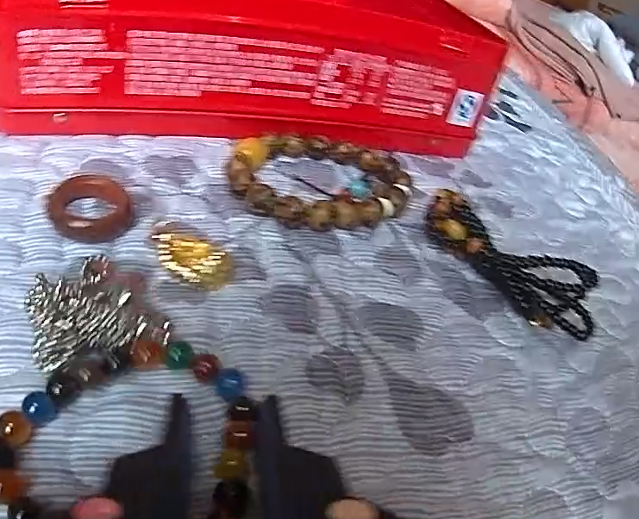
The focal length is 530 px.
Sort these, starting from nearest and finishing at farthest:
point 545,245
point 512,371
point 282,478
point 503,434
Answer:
1. point 282,478
2. point 503,434
3. point 512,371
4. point 545,245

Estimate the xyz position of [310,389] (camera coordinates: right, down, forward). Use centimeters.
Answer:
(-0.2, 3.4, 13.8)

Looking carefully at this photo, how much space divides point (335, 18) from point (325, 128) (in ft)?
0.174

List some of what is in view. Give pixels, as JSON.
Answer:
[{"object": "coloured bead bracelet", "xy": [23, 428]}, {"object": "wooden bead bracelet", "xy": [321, 182]}]

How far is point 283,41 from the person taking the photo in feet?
0.674

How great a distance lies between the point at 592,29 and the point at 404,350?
1.190 m

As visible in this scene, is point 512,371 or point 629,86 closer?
point 512,371

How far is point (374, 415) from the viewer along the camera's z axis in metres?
0.137

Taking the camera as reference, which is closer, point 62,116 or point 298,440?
point 298,440

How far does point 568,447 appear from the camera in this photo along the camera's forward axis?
0.145m

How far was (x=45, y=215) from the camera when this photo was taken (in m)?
0.160

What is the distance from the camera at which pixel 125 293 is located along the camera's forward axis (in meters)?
0.141

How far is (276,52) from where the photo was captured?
20.8 cm

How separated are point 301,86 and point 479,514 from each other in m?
0.179

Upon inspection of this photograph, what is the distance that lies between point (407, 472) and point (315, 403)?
0.099 feet

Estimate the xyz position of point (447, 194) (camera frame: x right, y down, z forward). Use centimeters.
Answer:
(5.1, -2.5, 20.4)

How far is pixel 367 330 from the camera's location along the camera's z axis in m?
0.161

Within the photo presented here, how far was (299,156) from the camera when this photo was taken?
230 millimetres
